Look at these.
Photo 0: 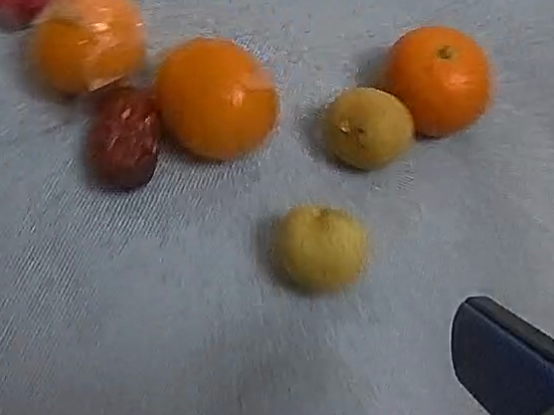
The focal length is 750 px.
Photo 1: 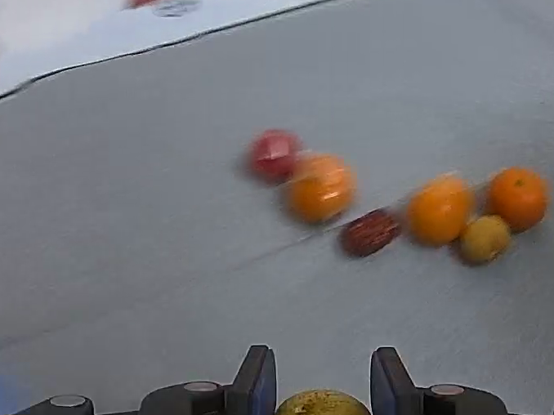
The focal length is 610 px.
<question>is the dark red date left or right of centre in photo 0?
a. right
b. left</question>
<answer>b.</answer>
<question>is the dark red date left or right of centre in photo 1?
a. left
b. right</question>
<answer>b.</answer>
